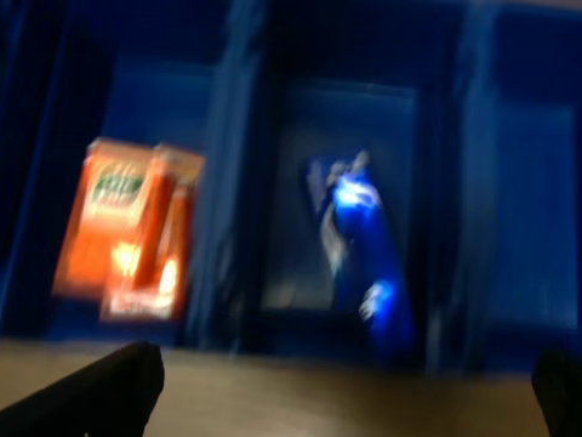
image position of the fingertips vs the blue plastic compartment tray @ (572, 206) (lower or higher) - lower
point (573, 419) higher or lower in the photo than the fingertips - lower
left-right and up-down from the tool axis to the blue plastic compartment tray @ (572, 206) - 13 cm right, then 3 cm down
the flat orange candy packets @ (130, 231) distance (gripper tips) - 13 cm
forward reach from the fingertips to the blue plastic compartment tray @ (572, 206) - 15 cm
